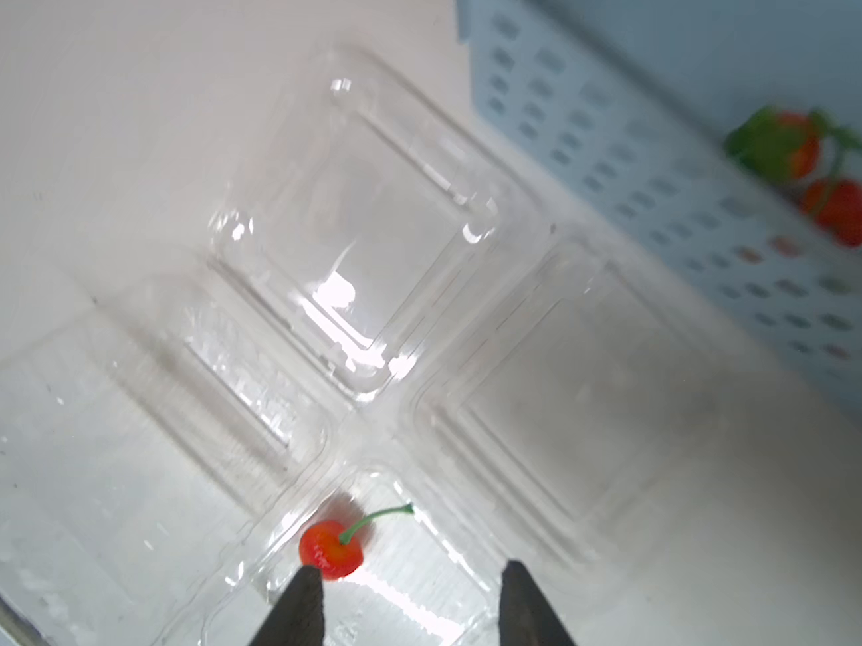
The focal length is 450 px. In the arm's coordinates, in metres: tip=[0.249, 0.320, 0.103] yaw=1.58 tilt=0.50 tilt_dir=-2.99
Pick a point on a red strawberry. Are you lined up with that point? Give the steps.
Red strawberry: at (847, 207)
Spot straight below the gripper: (417, 474)
Error right in the picture ≈ 0.166 m
Error up in the picture ≈ 0.101 m
Picture right, in the arm's axes = (cos(yaw), sin(yaw)) = (cos(1.58), sin(1.58)) = (-0.009, 1.000)
Picture up, in the arm's axes = (-sin(yaw), cos(yaw)) = (-1.000, -0.009)
Move = error right × picture right + error up × picture up = 0.166 × (-0.009, 1.000) + 0.101 × (-1.000, -0.009) = (-0.102, 0.165) m
Goal = tip + move = (0.249, 0.320) + (-0.102, 0.165) = (0.147, 0.485) m
Distance to move = √((-0.102)² + 0.165²) = 0.194 m
Lined up (within 0.02 m)? 0.194 ≥ 0.02, so no
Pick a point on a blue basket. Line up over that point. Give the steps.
Blue basket: at (568, 99)
Spot straight below the gripper: (417, 474)
Error right in the picture ≈ 0.047 m
Error up in the picture ≈ 0.119 m
Picture right, in the arm's axes = (cos(yaw), sin(yaw)) = (cos(1.58), sin(1.58)) = (-0.009, 1.000)
Picture up, in the arm's axes = (-sin(yaw), cos(yaw)) = (-1.000, -0.009)
Move = error right × picture right + error up × picture up = 0.047 × (-0.009, 1.000) + 0.119 × (-1.000, -0.009) = (-0.119, 0.046) m
Goal = tip + move = (0.249, 0.320) + (-0.119, 0.046) = (0.130, 0.366) m
Distance to move = √((-0.119)² + 0.046²) = 0.128 m
Lined up before the move (within 0.02 m)? 0.128 ≥ 0.02, so no
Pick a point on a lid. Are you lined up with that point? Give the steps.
Lid: at (98, 470)
Spot straight below the gripper: (417, 474)
Error right in the picture ≈ -0.148 m
Error up in the picture ≈ -0.003 m
Picture right, in the arm's axes = (cos(yaw), sin(yaw)) = (cos(1.58), sin(1.58)) = (-0.009, 1.000)
Picture up, in the arm's axes = (-sin(yaw), cos(yaw)) = (-1.000, -0.009)
Move = error right × picture right + error up × picture up = -0.148 × (-0.009, 1.000) + (-0.003) × (-1.000, -0.009) = (0.004, -0.148) m
Goal = tip + move = (0.249, 0.320) + (0.004, -0.148) = (0.253, 0.172) m
Distance to move = √(0.004² + (-0.148)²) = 0.148 m
Lined up (within 0.02 m)? 0.148 ≥ 0.02, so no
